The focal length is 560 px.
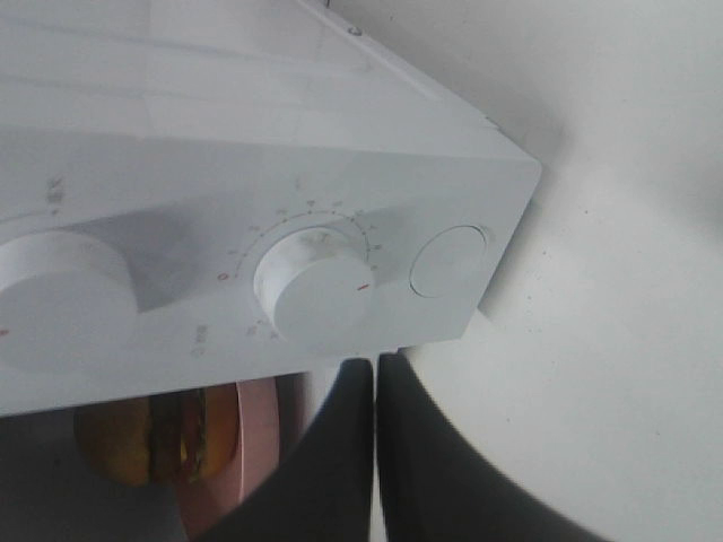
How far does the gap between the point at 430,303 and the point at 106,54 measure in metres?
0.147

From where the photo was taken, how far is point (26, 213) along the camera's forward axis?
5.46 inches

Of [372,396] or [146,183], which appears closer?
[372,396]

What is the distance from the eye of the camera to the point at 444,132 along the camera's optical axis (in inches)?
8.36

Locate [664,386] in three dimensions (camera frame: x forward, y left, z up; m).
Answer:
(0.193, -0.102, -0.046)

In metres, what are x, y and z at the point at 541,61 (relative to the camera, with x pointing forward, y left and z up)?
(0.240, -0.075, 0.080)

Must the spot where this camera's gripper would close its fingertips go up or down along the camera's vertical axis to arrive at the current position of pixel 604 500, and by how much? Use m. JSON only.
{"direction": "down", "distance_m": 0.053}

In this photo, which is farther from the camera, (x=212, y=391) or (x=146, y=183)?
(x=212, y=391)

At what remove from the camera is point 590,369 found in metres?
0.219

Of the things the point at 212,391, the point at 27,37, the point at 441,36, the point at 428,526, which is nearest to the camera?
the point at 428,526

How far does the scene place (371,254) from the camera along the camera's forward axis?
0.657 feet

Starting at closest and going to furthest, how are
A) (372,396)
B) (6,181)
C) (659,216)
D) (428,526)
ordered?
(428,526) < (372,396) < (6,181) < (659,216)

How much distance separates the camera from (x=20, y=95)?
13.7 centimetres

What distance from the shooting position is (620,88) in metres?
0.209

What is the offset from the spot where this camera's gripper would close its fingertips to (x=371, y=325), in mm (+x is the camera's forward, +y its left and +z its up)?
(108, 2, 9)

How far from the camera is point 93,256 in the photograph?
0.457 feet

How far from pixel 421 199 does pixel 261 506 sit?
5.55 inches

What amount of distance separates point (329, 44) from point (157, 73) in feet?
0.421

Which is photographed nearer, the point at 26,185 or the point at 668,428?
the point at 26,185

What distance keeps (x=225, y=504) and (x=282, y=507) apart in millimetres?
394

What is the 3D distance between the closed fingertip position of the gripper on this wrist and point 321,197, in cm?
8.3

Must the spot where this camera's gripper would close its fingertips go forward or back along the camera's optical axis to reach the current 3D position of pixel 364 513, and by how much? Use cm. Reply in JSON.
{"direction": "back", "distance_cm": 4.3}

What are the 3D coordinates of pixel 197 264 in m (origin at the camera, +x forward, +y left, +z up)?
(0.169, 0.050, -0.004)

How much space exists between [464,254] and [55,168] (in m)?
0.146

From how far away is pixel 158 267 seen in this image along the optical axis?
16.3 centimetres

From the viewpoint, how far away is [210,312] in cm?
18.3

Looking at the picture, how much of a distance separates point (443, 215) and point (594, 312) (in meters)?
0.072
